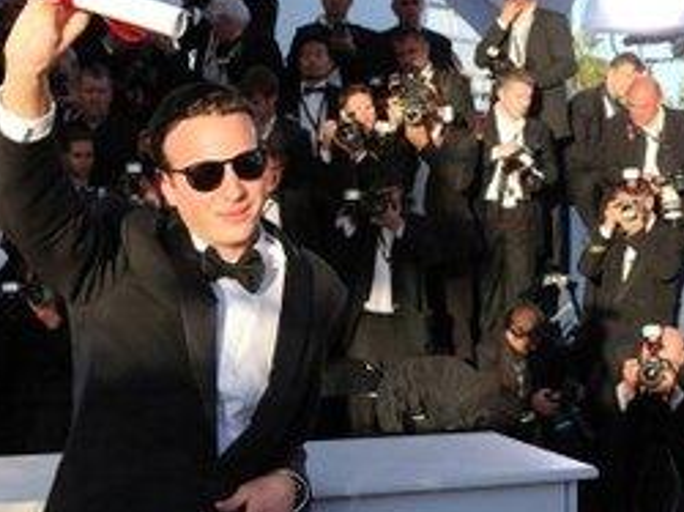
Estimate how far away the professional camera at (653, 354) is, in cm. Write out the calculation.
Endpoints: (650, 324), (656, 389)
Real size ≈ 25.1 cm
Size in the image = √((656 − 650)² + (389 − 324)²) = 65 px
Focal length ≈ 1690 px
Depth = focal length × real size ÷ size in the image = 1690 × 25.1 ÷ 65 = 652.6 cm
